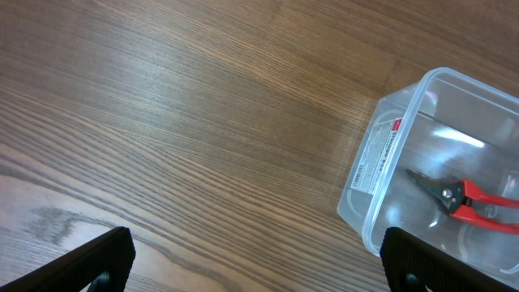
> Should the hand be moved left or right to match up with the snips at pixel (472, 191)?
Right
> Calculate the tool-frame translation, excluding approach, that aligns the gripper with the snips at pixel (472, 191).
26.5 cm right, 11.9 cm down
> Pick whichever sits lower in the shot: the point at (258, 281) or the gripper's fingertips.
The point at (258, 281)
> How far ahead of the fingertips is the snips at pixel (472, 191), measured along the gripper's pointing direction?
19.7 cm
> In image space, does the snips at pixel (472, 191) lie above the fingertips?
Yes
